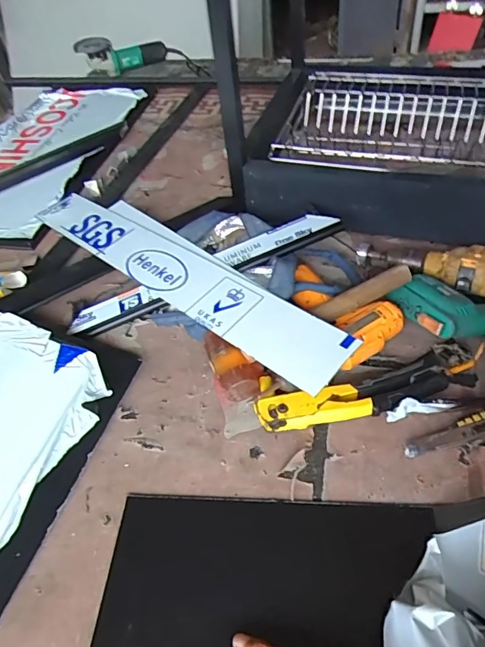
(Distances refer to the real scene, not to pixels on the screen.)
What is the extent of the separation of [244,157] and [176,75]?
2.622 ft

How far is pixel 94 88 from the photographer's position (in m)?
1.301

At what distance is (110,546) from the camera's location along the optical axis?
47.3cm

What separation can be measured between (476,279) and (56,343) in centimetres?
57.7

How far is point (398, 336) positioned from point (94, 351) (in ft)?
1.364

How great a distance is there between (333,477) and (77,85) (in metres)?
1.323

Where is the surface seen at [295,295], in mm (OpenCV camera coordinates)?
(76, -39, 633)

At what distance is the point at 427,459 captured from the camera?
0.501 meters

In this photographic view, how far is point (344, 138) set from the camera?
2.774ft

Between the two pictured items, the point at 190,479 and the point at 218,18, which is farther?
the point at 218,18

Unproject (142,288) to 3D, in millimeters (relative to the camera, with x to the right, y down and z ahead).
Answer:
(-149, -52, 669)

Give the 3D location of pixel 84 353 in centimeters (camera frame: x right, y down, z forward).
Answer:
(-21.6, 4.1, 61.2)

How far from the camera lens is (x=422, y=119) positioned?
2.836ft

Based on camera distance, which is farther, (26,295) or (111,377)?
(26,295)

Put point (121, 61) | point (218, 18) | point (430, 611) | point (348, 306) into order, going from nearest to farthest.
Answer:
point (430, 611) < point (348, 306) < point (218, 18) < point (121, 61)

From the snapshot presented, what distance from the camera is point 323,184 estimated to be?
71.0cm

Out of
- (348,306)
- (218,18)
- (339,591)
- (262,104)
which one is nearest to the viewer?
(339,591)

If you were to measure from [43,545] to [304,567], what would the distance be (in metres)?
0.276

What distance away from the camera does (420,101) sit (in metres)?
0.854

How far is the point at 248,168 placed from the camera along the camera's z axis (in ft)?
2.357

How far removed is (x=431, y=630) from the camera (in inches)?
13.95

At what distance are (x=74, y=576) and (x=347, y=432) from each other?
0.331 m

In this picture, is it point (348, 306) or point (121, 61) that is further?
point (121, 61)
